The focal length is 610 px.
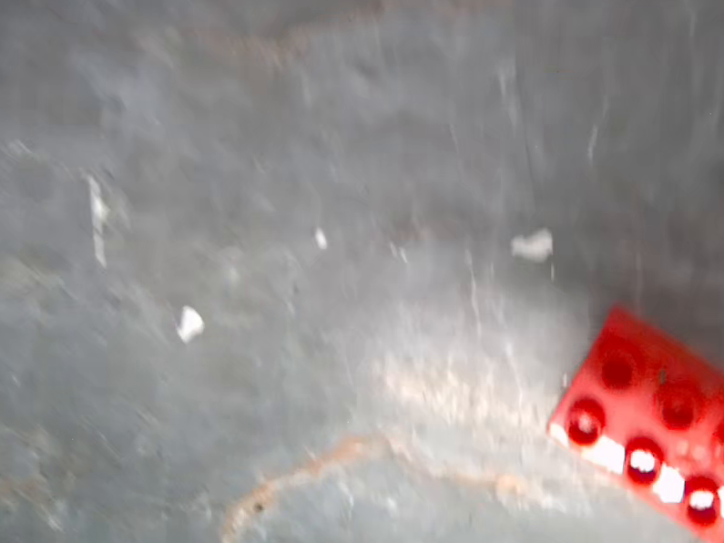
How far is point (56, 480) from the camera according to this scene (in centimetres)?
25.9

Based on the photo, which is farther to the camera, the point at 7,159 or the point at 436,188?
the point at 7,159

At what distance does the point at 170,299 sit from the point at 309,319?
5.0 centimetres

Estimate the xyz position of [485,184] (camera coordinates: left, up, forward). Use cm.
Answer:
(-3.4, 2.2, 16.3)

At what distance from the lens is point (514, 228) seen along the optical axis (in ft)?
0.529

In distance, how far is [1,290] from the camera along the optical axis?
0.255m

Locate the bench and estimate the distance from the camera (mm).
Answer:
(331, 96), 181 mm

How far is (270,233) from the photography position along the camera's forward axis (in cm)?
19.9

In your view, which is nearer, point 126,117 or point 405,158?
point 405,158

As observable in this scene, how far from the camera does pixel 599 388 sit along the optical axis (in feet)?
0.448

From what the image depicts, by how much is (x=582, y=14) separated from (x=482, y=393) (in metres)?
0.100

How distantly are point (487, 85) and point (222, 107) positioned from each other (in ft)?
0.271

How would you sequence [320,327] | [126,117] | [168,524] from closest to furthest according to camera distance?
1. [320,327]
2. [126,117]
3. [168,524]

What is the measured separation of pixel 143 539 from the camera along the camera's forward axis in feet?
0.801

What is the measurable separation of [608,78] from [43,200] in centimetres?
18.9

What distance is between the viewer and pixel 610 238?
149 mm

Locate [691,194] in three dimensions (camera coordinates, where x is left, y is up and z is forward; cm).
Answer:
(-8.2, 1.8, 13.7)

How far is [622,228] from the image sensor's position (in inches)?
5.79

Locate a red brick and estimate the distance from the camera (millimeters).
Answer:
(700, 442), 127 millimeters
